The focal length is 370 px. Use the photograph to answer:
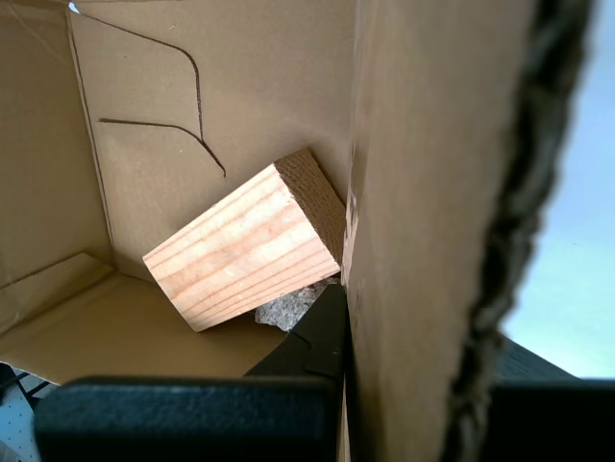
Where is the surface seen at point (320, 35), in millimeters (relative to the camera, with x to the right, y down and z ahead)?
(4, -96, 177)

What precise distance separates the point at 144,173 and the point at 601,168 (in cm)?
25.9

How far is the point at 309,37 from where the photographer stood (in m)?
0.180

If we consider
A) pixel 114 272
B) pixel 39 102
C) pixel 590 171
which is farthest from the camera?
pixel 114 272

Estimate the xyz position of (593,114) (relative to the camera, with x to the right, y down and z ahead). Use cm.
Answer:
(11.3, -5.0, 15.0)

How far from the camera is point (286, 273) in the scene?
0.616 ft

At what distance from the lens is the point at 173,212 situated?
0.851 feet

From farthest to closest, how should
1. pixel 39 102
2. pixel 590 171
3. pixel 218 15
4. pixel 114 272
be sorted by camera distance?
pixel 114 272
pixel 39 102
pixel 218 15
pixel 590 171

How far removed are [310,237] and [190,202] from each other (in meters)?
0.115

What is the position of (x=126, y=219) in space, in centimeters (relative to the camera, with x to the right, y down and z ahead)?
(-14.2, -1.3, 28.4)

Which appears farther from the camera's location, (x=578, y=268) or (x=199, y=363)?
(x=199, y=363)

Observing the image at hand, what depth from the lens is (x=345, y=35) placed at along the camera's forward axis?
0.566 ft

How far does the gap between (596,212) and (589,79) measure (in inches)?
2.20

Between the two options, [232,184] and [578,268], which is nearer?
[578,268]

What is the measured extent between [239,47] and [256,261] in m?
0.113

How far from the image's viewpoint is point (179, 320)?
10.42 inches

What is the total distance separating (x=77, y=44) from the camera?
0.242m

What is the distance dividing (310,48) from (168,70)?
0.093 metres

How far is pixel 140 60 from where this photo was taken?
0.225 metres

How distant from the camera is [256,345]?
0.246 metres

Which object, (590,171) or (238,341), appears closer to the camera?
(590,171)

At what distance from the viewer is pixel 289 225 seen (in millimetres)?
171

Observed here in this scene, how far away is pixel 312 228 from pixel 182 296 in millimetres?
108
